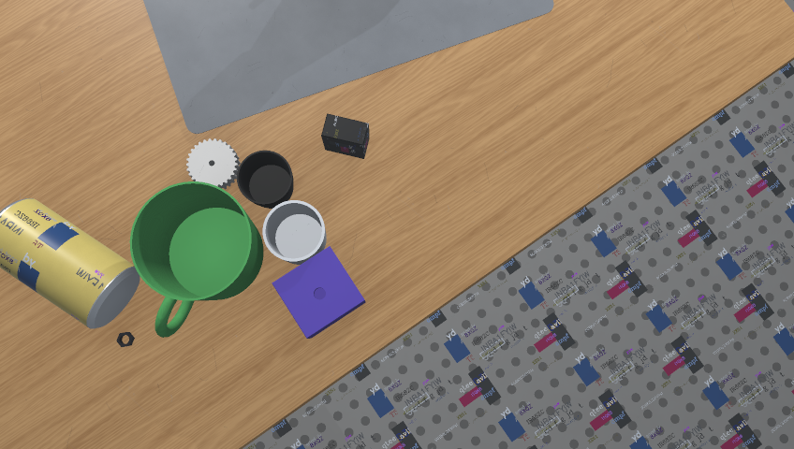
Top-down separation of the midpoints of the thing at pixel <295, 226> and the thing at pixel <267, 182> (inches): 2.3
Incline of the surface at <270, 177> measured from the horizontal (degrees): 0
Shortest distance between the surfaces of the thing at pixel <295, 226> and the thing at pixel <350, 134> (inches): 2.5
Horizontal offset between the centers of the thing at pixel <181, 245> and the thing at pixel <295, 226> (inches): 3.2
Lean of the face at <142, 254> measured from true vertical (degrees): 3
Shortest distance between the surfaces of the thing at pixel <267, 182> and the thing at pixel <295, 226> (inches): 0.2
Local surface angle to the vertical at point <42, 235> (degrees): 64
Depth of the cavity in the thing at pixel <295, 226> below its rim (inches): 1.9
